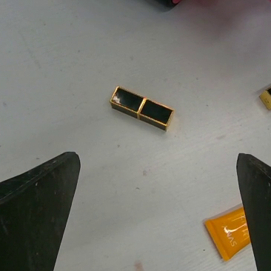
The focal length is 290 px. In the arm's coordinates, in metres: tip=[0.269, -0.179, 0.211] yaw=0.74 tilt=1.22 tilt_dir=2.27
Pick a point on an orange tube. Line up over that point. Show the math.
Orange tube: at (228, 231)
Where the gripper would land: (148, 197)
Error right in the picture ~ 0.086 m
Error up in the picture ~ -0.038 m
Picture right, in the arm's axes = (cos(yaw), sin(yaw)) = (cos(0.74), sin(0.74)) = (0.738, 0.674)
Picture up, in the arm's axes = (-sin(yaw), cos(yaw)) = (-0.674, 0.738)
Move = error right * picture right + error up * picture up = 0.086 * (0.738, 0.674) + (-0.038) * (-0.674, 0.738) = (0.089, 0.030) m
Goal = tip + move = (0.269, -0.179) + (0.089, 0.030) = (0.358, -0.149) m
Length of the move = sqrt(0.089**2 + 0.030**2) = 0.094 m
Lined up to begin with (within 0.02 m)? 0.094 >= 0.02, so no
